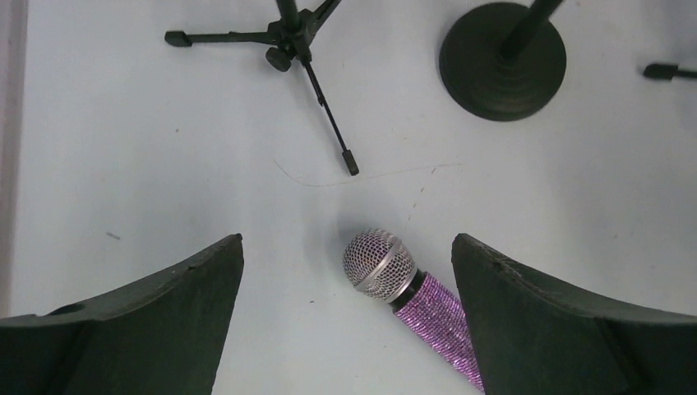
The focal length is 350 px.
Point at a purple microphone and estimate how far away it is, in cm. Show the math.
Position in the image: (383, 273)
Opposite edges: (408, 326), (441, 286)
Size in the image = sqrt((441 - 408)^2 + (326 - 286)^2) = 52 px
True size: about 3.8 cm
Depth = focal length * true size / size in the image = 350 * 3.8 / 52 = 25.6 cm
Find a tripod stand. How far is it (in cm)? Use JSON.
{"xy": [288, 34], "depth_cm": 27.9}
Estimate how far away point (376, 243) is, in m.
0.25
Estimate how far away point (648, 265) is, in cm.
29.2
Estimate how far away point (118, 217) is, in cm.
30.4
